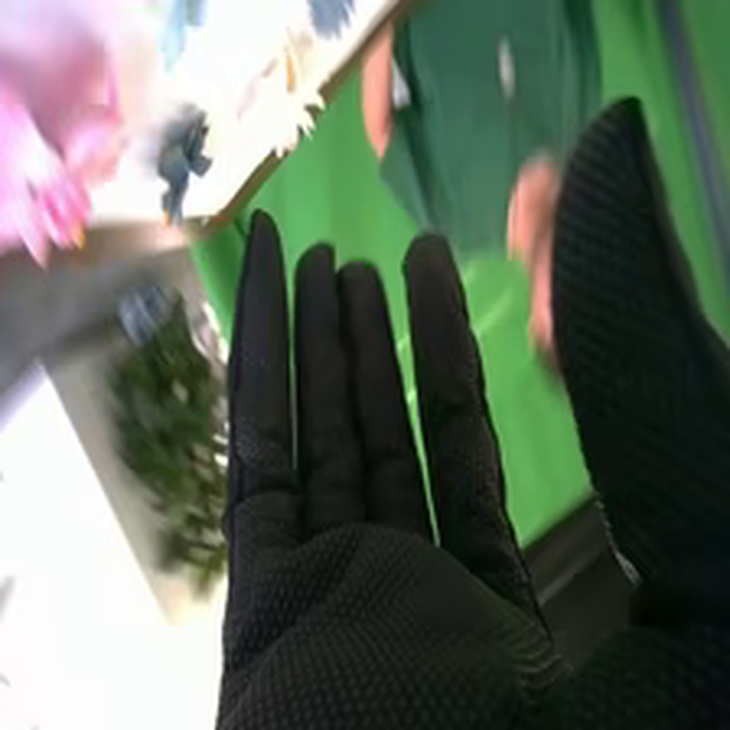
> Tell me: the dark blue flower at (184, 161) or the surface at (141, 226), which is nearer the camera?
the dark blue flower at (184, 161)
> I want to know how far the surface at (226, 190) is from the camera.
34.9 centimeters
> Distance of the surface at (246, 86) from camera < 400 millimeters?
yes
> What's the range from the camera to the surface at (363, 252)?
133.3 centimeters
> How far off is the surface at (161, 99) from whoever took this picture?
19.7 centimeters
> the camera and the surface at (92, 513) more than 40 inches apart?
yes
